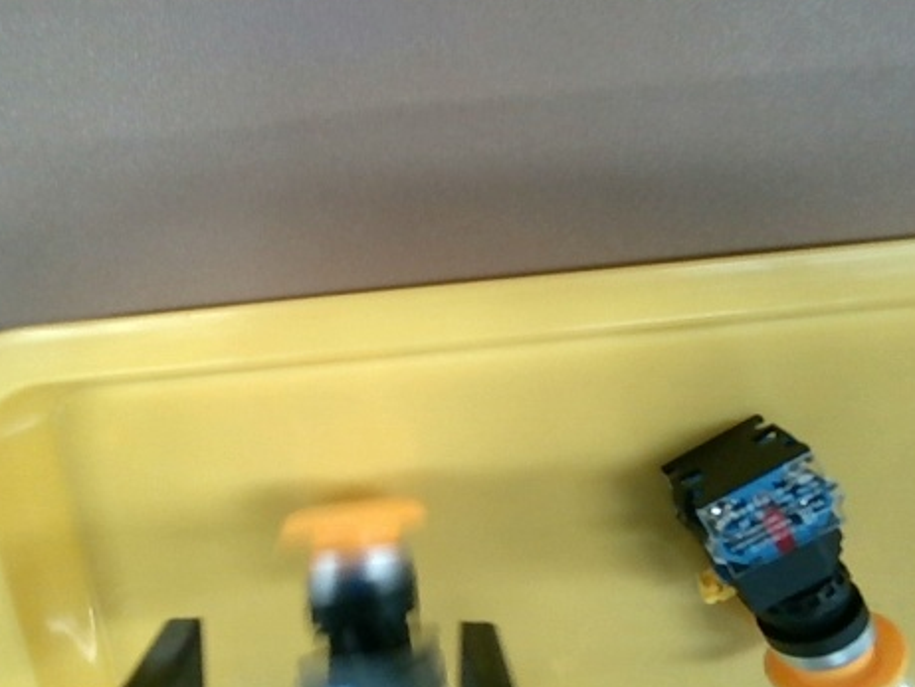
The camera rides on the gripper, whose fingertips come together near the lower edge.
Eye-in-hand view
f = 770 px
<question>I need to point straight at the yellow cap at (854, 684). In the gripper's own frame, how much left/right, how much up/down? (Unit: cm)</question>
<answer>Right by 14.3 centimetres, down by 3.1 centimetres.</answer>
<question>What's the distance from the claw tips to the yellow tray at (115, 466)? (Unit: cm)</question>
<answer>9.6 centimetres.</answer>
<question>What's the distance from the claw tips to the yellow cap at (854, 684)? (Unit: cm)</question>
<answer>15.4 centimetres.</answer>
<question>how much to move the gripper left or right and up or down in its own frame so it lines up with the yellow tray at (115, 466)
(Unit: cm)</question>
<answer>Left by 6.7 centimetres, up by 2.9 centimetres.</answer>
